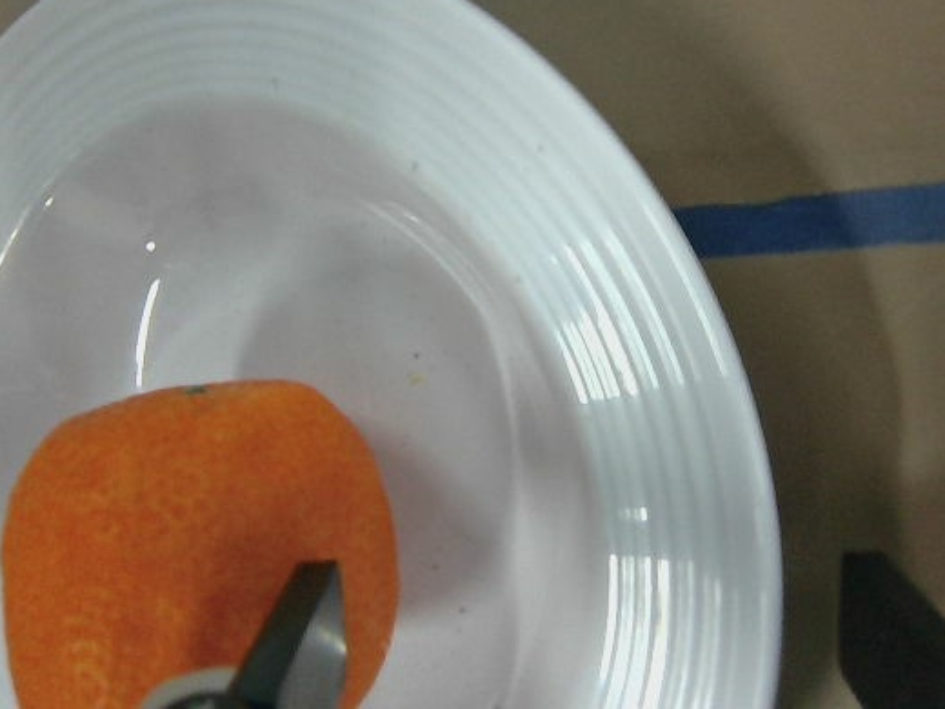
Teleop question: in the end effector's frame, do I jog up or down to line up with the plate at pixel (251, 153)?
Move the gripper up.
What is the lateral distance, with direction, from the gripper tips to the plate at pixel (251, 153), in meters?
Probably 0.067 m left.
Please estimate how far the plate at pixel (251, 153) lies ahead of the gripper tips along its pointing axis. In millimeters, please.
21 mm in the pointing direction.
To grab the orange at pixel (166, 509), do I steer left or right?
Left.
